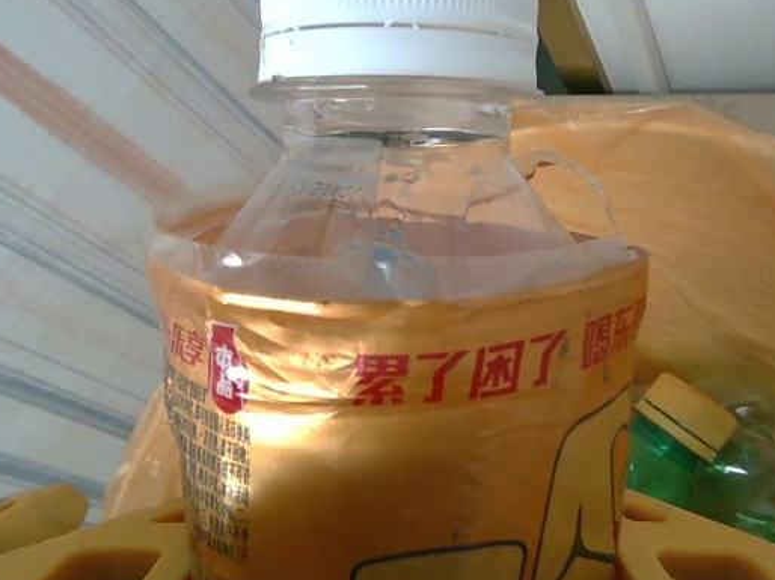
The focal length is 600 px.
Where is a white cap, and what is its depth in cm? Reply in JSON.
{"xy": [352, 9], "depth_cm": 6.8}
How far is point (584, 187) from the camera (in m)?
0.199
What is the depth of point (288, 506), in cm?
5.3
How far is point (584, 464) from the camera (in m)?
0.060
